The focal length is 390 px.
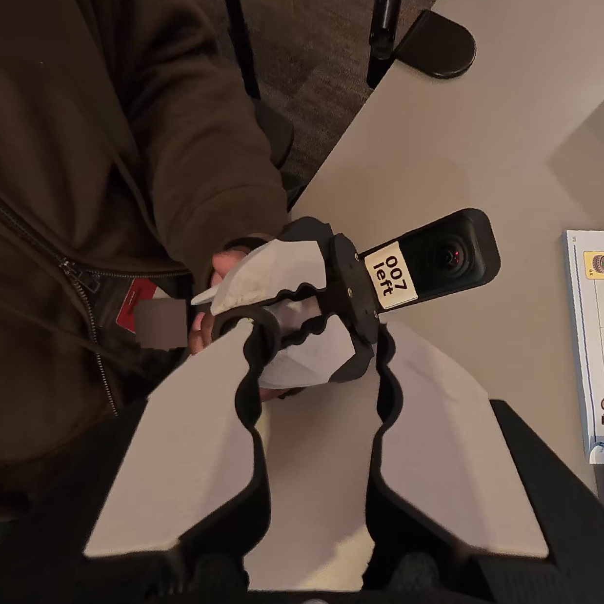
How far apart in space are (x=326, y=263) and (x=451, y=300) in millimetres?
155

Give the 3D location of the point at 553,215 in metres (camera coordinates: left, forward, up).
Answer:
(-0.227, 0.353, 0.074)

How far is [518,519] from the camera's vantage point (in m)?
0.06

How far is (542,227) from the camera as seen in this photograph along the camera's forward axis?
351 mm

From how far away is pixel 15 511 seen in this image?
30.2 centimetres

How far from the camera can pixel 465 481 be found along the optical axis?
6.7 centimetres

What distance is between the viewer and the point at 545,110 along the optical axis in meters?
0.39

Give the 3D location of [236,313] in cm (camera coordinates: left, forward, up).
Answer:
(2.3, 14.7, -0.6)

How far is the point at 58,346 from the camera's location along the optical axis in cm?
28.9

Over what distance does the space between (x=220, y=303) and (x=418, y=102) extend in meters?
0.34

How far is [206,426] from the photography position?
8.3cm

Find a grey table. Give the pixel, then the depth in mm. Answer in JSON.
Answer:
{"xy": [489, 138], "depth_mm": 381}

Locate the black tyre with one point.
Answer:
[273, 318]

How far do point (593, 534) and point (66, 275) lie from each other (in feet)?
1.00

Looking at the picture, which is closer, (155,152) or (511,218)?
(155,152)

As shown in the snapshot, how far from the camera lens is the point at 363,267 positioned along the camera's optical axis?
26.7 centimetres
